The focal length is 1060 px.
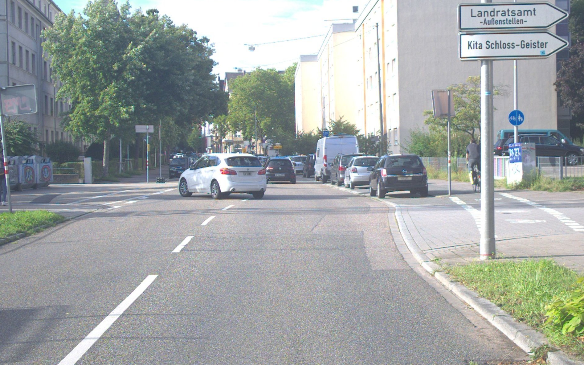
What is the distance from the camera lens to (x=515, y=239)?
1709 cm

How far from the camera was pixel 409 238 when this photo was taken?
1815cm

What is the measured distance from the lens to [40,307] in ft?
36.2

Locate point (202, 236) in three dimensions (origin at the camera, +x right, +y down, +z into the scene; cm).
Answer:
(-166, 99, 1962)

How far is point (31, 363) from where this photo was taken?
7.95 m

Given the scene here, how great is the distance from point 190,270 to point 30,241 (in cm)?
712

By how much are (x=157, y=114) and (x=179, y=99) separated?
1.83 m

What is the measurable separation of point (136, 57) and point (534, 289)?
52.7m

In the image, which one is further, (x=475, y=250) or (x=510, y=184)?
(x=510, y=184)

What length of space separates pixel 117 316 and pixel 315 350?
8.24ft

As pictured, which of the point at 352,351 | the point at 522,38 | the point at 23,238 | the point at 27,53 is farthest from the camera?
the point at 27,53

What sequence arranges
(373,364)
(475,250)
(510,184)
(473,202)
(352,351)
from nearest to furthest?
(373,364) < (352,351) < (475,250) < (473,202) < (510,184)

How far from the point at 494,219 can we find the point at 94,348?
47.1 feet

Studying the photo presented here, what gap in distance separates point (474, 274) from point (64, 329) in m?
5.14

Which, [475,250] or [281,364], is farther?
[475,250]

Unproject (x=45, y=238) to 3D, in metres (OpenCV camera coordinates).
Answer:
(-4.87, 1.10, 20.87)

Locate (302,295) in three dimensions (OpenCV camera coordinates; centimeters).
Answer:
(11, 123, 1161)

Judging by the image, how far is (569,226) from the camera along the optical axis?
19723mm

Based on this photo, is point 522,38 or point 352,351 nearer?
point 352,351

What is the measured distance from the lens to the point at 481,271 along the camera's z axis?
12483 millimetres

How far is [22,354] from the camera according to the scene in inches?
325

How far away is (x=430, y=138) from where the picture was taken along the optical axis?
69123 millimetres

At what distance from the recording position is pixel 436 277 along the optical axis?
512 inches
